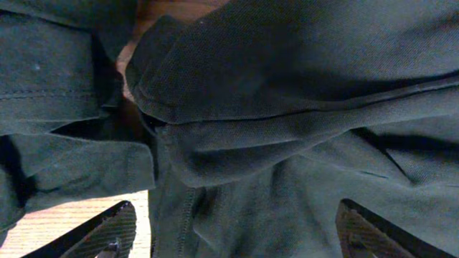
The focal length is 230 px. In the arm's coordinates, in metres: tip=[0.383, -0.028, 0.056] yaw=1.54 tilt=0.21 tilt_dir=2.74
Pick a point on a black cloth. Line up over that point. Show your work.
Black cloth: pixel (298, 90)
Where the gripper would land: (224, 175)
Offset right in the picture ≈ 0.040 m
Offset up in the picture ≈ 0.046 m
Picture right, in the arm's axes = (cos(yaw), sin(yaw)) = (cos(1.54), sin(1.54)) = (0.031, 1.000)
Picture up, in the arm's axes = (-sin(yaw), cos(yaw)) = (-1.000, 0.031)
Move = offset right × picture right + offset up × picture up = 0.040 × (0.031, 1.000) + 0.046 × (-1.000, 0.031) = (-0.045, 0.041) m
Goal = tip + move = (0.383, -0.028) + (-0.045, 0.041) = (0.338, 0.013) m
Distance to move = √((-0.045)² + 0.041²) = 0.061 m
Already lined up (within 0.02 m)? 0.061 ≥ 0.02, so no
